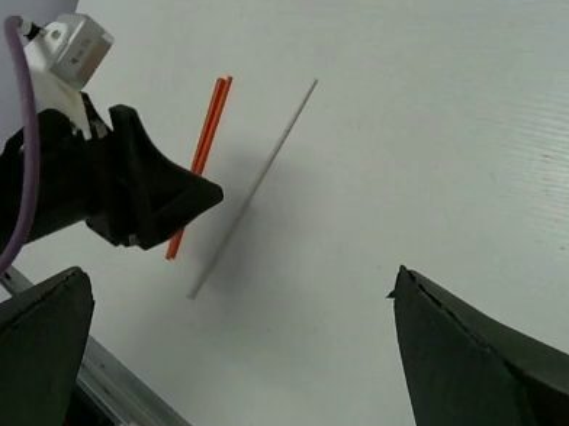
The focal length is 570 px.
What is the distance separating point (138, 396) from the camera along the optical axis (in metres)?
0.572

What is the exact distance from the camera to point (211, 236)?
0.537 m

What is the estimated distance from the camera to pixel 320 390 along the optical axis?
42.6 cm

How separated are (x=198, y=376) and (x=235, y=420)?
2.42 inches

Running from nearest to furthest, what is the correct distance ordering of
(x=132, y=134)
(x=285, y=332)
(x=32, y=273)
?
1. (x=132, y=134)
2. (x=285, y=332)
3. (x=32, y=273)

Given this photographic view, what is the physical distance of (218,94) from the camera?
563mm

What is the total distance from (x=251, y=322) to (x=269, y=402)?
0.067 metres

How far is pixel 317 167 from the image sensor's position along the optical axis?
46.6 cm

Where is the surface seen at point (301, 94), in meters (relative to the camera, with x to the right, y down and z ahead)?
(0.014, -0.102, 0.491)

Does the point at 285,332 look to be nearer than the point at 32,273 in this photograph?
Yes

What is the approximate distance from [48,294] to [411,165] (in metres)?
0.327

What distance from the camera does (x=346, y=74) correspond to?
46.3cm

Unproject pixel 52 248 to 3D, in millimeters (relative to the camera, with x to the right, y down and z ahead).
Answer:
(-308, 47, 746)

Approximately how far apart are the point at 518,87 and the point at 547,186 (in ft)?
0.225

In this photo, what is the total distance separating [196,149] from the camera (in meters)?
0.574

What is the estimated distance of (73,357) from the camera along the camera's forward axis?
13.1 cm

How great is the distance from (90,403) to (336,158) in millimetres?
388

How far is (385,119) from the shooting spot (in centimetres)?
43.0

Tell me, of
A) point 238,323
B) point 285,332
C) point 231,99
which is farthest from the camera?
point 231,99

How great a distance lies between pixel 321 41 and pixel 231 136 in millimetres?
124

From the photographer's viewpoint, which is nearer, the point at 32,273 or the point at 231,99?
the point at 231,99

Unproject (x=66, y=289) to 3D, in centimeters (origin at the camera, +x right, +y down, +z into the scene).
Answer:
(-4.9, 1.7, 12.6)

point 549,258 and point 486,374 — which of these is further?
point 549,258
